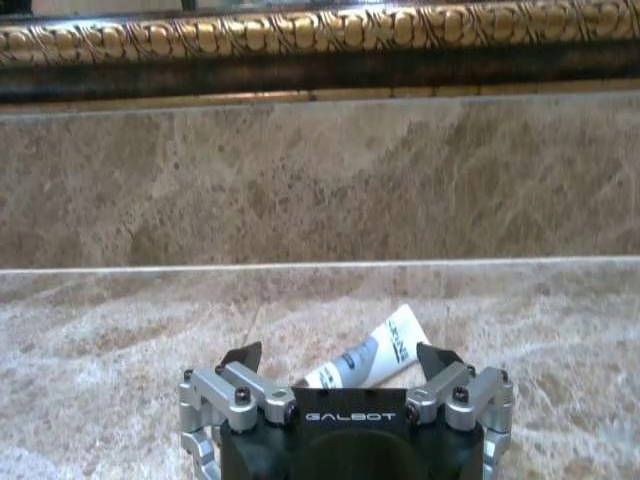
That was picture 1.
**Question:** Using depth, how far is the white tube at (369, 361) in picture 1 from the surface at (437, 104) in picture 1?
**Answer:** 18.0 centimetres

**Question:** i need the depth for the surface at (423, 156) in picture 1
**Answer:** 30.1 centimetres

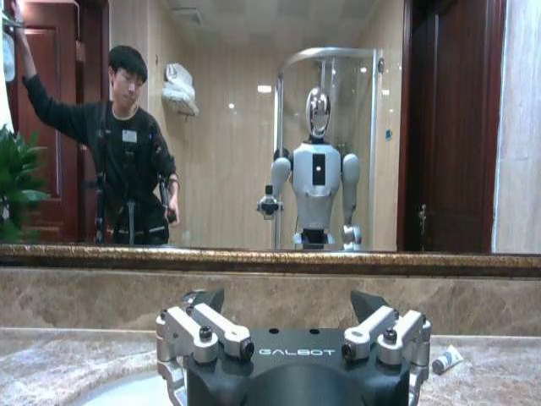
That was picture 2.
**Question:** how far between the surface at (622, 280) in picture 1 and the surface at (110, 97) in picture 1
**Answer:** 49.1 centimetres

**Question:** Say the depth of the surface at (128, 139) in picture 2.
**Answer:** 72.9 centimetres

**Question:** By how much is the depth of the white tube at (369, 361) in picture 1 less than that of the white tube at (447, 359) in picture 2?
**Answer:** 11.1 centimetres

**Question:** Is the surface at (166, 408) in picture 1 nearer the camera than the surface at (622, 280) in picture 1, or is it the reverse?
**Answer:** the surface at (166, 408) in picture 1

